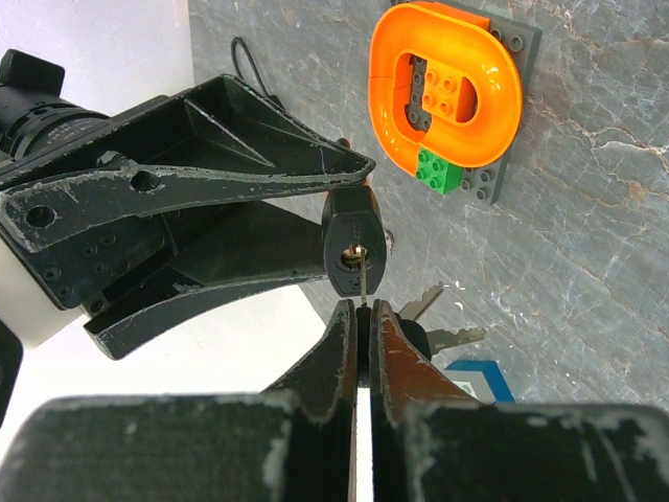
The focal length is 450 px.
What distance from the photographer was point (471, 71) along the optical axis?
282 mm

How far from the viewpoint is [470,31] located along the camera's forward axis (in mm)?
272

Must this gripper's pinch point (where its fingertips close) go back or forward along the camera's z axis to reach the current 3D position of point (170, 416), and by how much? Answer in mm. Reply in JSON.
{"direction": "back", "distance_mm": 115}

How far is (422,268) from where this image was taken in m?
0.466

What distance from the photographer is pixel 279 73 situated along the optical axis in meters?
0.550

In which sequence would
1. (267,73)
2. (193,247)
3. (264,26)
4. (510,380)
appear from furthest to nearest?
(267,73) → (264,26) → (510,380) → (193,247)

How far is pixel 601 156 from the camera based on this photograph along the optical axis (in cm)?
26.0

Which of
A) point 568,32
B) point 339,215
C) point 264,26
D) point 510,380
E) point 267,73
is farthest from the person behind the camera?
point 267,73

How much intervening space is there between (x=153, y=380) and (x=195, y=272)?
23.12 inches

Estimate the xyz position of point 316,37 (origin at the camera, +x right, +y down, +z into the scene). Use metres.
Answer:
(-0.018, -0.214, 0.455)

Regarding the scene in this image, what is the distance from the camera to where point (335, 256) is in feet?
0.564

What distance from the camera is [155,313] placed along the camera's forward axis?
0.650ft

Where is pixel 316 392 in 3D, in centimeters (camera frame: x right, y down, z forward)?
(-0.3, 2.4, 7.7)

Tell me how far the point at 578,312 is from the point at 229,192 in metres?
0.277

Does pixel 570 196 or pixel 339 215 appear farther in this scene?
pixel 570 196

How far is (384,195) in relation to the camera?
18.49 inches

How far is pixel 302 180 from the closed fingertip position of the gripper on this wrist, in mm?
53

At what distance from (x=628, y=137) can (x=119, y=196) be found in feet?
0.846

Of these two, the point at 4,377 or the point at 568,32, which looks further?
the point at 568,32

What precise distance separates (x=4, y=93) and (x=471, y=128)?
0.863 ft

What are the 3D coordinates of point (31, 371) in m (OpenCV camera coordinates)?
(-0.441, 0.177, 0.695)

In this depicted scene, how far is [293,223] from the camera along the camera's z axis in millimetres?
224

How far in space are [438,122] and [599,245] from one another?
14.2 centimetres

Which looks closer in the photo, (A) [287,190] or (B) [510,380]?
(A) [287,190]

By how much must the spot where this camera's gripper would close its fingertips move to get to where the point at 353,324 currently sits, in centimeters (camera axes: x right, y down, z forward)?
(-0.5, 0.0, -3.1)

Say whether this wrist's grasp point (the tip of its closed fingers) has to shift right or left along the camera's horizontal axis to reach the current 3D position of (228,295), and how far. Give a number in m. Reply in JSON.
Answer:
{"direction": "left", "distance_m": 0.057}

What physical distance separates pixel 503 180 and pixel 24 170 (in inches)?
11.37
